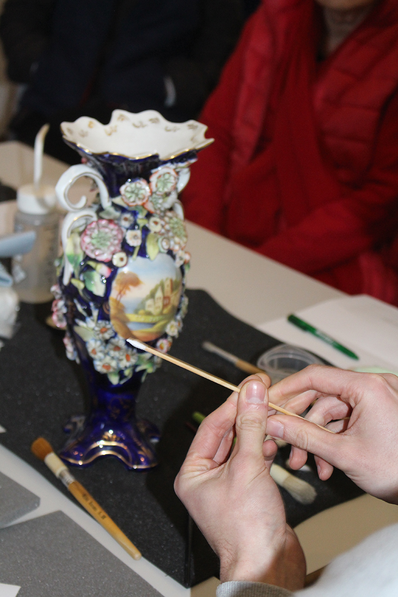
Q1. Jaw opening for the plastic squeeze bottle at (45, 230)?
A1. 4.5 centimeters

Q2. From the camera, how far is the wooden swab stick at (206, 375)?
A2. 62.6 centimeters

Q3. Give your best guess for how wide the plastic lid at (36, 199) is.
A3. 4.0 centimeters

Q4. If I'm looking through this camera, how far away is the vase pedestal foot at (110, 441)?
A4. 75.2 centimeters

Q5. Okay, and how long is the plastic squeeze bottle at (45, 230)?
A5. 18.4 centimeters

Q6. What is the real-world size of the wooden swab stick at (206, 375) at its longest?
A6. 16.4 centimeters

